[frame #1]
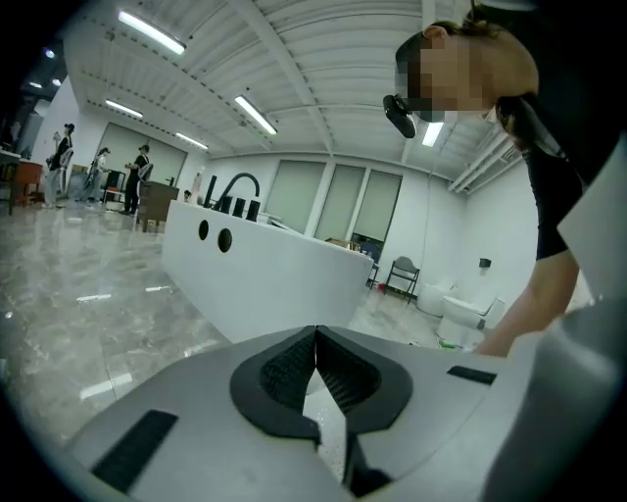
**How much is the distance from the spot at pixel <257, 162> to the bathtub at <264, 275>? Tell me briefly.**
About 5.05 m, straight-line.

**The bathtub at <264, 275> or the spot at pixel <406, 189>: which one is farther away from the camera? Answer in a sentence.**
I'd go with the spot at pixel <406, 189>.

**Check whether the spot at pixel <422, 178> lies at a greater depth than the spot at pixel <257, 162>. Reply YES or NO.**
NO

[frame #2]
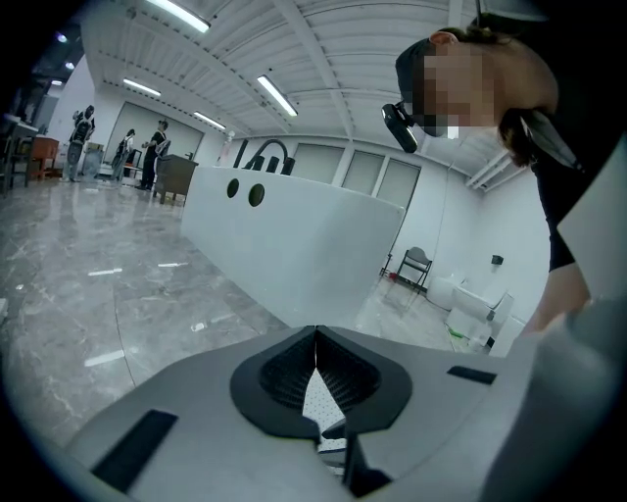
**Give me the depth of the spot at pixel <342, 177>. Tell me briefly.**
3.38 m or so.

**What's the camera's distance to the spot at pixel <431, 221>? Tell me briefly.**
2.59 m, roughly.

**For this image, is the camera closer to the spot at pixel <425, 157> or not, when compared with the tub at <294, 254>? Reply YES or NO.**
NO

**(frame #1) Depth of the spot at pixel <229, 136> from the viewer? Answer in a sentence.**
The spot at pixel <229, 136> sits about 3.52 m away.

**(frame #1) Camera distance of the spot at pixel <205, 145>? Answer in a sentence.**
I'd estimate 3.80 m.

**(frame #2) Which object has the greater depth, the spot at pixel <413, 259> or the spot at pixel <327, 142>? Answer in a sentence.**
I think the spot at pixel <327, 142>.

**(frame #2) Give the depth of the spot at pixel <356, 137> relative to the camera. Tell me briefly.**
2.97 m, roughly.

